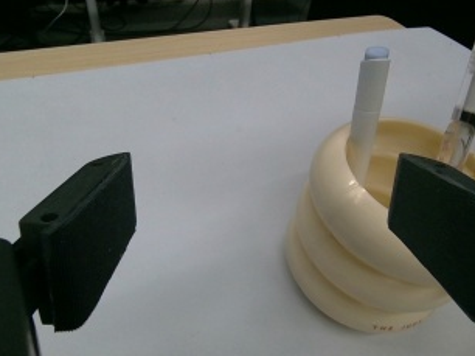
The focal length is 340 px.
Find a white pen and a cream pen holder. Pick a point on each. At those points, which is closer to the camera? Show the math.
White pen: pixel (374, 67), depth ≈ 14.7 cm
Cream pen holder: pixel (362, 279), depth ≈ 16.7 cm
Compare the depths: 14.7 < 16.7
Answer: white pen
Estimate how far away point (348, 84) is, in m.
0.404
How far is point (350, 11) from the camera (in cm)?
124.7
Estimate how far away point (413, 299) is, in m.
0.163
